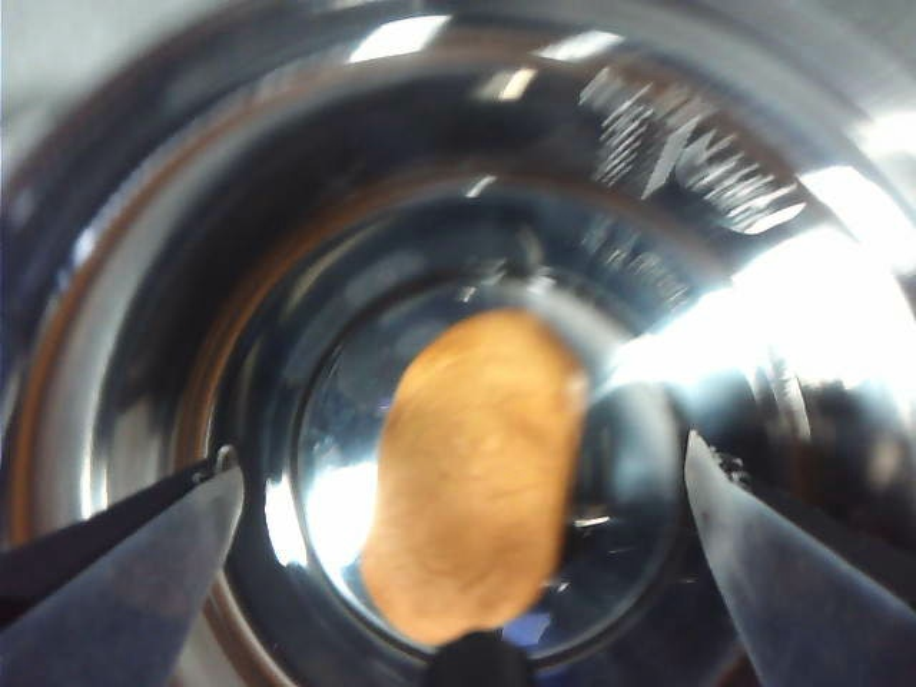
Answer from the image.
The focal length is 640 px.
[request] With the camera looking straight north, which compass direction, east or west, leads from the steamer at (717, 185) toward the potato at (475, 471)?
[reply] West.
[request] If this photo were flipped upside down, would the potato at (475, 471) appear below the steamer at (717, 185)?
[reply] No.
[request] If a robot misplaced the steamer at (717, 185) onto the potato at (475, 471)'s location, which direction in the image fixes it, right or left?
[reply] Right.
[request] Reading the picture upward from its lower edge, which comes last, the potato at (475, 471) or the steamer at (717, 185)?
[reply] The steamer.
